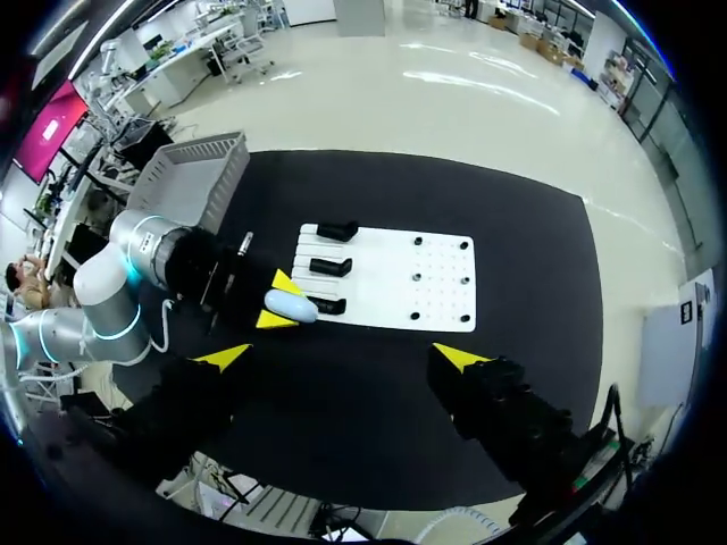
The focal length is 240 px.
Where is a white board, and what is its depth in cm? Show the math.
Location: (382, 292)
Endpoints: (381, 326), (389, 230)
Apparent span = √((389 - 381)² + (326 - 230)²) = 96 px
Real span ≈ 15.5 cm
Distance = focal length · real span / apparent span = 240 · 15.5 / 96 = 38.8 cm
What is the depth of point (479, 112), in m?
1.501
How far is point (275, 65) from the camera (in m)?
2.182
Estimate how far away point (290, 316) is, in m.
0.223
